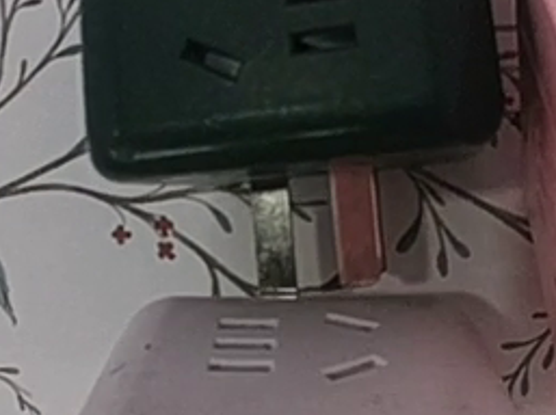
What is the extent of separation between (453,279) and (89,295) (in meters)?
0.08

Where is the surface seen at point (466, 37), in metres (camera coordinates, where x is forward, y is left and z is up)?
(0.086, -0.023, 0.020)

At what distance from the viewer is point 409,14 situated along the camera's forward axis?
86 millimetres

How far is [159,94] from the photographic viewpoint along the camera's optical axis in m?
0.09

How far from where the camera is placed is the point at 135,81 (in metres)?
0.09

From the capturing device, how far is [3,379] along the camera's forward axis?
0.16m

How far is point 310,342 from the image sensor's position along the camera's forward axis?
3.75 inches

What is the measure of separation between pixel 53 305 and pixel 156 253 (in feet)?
0.09

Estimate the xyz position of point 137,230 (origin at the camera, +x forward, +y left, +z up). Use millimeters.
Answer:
(155, 30, -5)

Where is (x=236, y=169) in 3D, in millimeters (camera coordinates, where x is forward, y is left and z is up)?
(96, 5, 5)

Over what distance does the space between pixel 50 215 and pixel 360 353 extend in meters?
0.09

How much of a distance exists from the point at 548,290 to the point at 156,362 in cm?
6.4

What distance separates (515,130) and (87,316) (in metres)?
0.10

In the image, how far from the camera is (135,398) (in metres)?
0.08

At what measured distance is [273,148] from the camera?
9.2cm

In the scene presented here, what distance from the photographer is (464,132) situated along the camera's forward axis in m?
0.09

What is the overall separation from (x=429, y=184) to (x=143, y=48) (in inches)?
2.71

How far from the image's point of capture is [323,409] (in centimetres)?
7.9

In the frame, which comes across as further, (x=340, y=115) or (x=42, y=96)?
(x=42, y=96)
